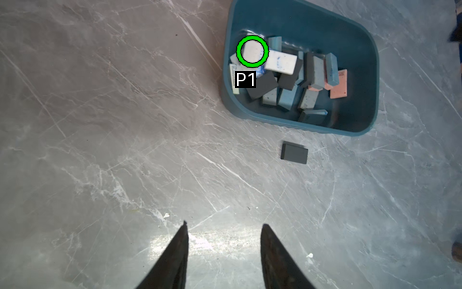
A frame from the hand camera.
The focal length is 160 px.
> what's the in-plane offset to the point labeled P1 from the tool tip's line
right: 0.038 m / up: 0.092 m
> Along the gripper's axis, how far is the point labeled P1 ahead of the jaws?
0.201 m
